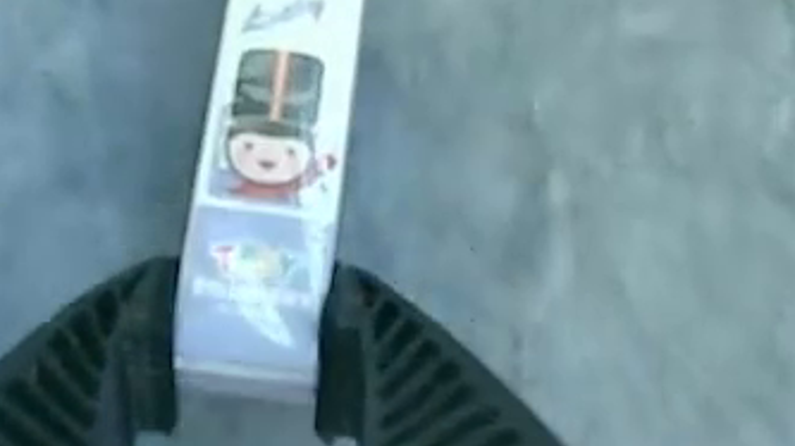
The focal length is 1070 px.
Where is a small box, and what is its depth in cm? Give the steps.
Pixel: (261, 242)
Opposite edges: (206, 129), (345, 149)
Size in the image = √((345 - 206)² + (149 - 129)²) = 140 px
Physical size ≈ 1.6 cm
Depth = focal length · physical size / size in the image = 1070 · 1.6 / 140 = 12.2 cm
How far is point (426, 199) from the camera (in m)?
0.142
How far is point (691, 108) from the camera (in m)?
0.146
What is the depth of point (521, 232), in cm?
14.2
